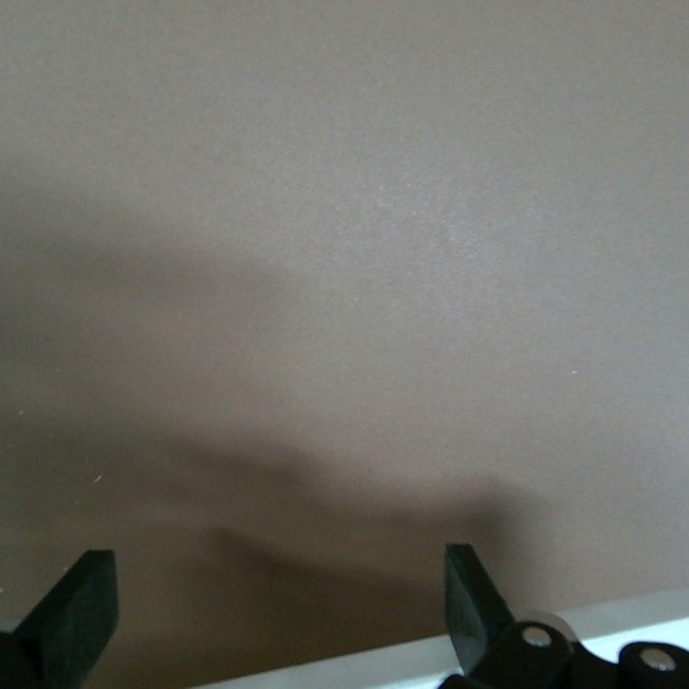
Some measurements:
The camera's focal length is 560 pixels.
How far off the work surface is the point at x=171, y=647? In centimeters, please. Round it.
roughly 0 centimetres
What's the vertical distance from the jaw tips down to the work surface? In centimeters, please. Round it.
roughly 4 centimetres
